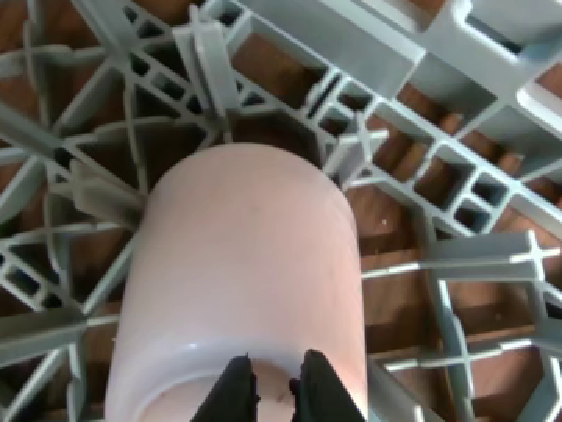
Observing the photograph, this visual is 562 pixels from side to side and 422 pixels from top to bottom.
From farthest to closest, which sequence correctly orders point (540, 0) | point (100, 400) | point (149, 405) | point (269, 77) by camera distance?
point (269, 77)
point (100, 400)
point (540, 0)
point (149, 405)

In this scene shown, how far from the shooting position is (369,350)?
214 mm

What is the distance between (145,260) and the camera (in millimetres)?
125

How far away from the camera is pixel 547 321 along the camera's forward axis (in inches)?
7.79

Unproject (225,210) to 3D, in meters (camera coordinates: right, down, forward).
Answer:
(-0.014, 0.000, 0.124)

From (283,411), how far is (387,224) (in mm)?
135

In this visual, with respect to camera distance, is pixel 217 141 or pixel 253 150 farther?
pixel 217 141

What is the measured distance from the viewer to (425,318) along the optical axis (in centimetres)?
21.6

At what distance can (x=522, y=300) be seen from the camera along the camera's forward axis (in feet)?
0.714

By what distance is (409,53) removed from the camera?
6.71 inches

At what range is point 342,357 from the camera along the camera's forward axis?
109 mm

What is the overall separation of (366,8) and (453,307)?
0.127 m

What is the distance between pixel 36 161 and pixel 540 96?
189 mm

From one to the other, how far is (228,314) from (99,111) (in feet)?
0.473

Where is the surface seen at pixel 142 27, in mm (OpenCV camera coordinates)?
(-59, -79, 215)

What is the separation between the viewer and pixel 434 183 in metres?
0.219

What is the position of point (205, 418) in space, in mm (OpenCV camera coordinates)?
(-11, 30, 73)

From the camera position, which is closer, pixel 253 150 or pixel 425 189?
pixel 253 150

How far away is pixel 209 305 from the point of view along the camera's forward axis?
0.106 metres

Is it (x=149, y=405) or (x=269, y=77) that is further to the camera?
(x=269, y=77)

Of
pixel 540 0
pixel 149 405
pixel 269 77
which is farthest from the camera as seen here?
pixel 269 77

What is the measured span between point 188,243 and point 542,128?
13.3 centimetres

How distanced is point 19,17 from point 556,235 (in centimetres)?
25.3
